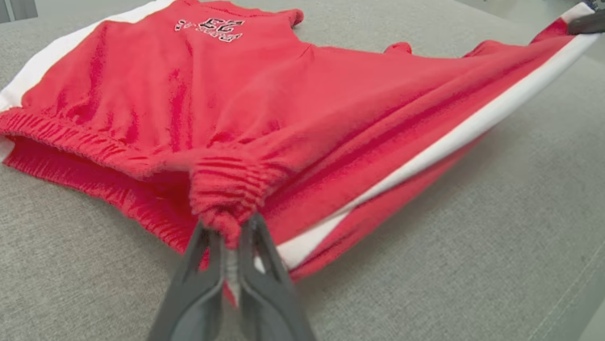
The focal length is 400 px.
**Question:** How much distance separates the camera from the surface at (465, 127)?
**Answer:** 205 mm.

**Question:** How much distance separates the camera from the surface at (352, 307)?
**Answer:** 187 mm.

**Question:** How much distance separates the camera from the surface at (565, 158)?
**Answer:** 335 mm.

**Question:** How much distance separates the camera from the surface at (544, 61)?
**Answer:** 272 mm.

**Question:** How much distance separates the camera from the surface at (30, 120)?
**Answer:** 178 mm.

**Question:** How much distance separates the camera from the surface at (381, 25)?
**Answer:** 457 mm.

